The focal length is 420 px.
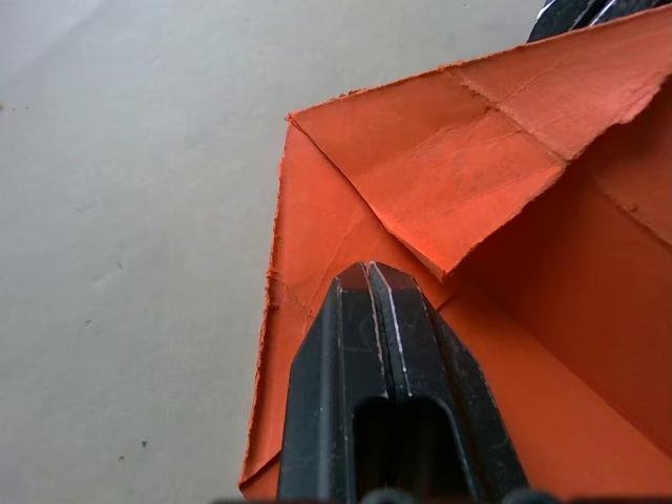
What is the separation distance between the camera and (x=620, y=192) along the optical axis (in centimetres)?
8.9

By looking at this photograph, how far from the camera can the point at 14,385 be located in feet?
0.31

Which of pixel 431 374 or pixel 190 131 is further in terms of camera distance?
pixel 190 131

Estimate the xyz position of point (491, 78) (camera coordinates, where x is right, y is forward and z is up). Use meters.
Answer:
(0.039, 0.103, 0.043)

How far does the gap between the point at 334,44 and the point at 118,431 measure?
0.14 m

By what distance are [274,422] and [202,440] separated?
0.053 feet

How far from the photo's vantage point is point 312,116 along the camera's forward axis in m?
0.13

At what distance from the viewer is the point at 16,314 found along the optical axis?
4.07 inches

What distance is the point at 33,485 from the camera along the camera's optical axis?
8.6cm

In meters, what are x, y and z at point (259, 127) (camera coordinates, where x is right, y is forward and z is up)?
(-0.025, 0.132, 0.040)

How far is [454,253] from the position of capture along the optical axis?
99mm

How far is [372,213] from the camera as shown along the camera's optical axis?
11.5 cm

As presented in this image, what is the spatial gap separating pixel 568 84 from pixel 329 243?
0.219 feet

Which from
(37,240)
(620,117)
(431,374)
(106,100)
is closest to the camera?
(431,374)

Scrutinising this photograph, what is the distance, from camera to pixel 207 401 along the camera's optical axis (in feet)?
0.31

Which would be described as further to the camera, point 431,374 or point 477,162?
point 477,162

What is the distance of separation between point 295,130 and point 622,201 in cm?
9.1

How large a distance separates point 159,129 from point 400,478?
12.2 cm

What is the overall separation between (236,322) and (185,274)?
2.0cm

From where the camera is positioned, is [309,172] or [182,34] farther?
[182,34]

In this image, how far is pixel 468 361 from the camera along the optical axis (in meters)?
0.07

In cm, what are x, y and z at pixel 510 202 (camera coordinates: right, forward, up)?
(4.1, 9.6, 1.1)

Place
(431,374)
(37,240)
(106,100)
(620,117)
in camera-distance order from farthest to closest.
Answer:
1. (106,100)
2. (37,240)
3. (620,117)
4. (431,374)
